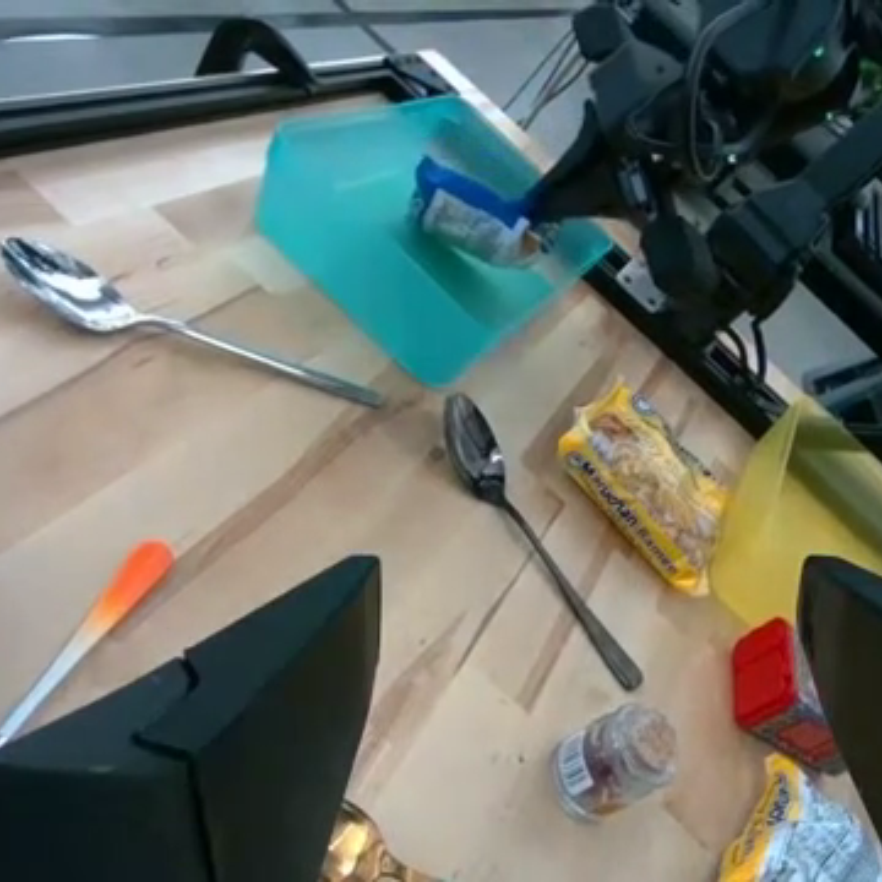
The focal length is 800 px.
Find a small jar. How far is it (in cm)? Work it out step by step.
Pixel: (613, 758)
Opposite edges: (559, 788), (673, 731)
Size in the image = sqrt((673 - 559)^2 + (788 - 731)^2) = 127 px
Real size ≈ 6.2 cm
Depth = focal length * real size / size in the image = 800 * 6.2 / 127 = 39.1 cm
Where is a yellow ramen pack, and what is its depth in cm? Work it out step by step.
Pixel: (643, 476)
Opposite edges: (582, 410), (711, 551)
Size in the image = sqrt((711 - 582)^2 + (551 - 410)^2) = 191 px
Real size ≈ 12.9 cm
Depth = focal length * real size / size in the image = 800 * 12.9 / 191 = 54.0 cm
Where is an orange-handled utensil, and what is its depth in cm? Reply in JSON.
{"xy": [153, 559], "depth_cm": 33.2}
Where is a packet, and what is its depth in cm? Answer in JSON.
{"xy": [804, 844], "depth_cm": 40.4}
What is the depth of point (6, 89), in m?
1.67
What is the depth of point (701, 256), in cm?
47.5
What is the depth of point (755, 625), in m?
0.56
